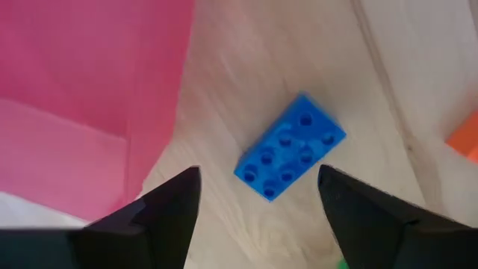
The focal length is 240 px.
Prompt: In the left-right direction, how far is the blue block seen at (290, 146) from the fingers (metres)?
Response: 0.018 right

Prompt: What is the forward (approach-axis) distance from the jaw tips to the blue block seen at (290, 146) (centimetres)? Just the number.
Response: 3.4

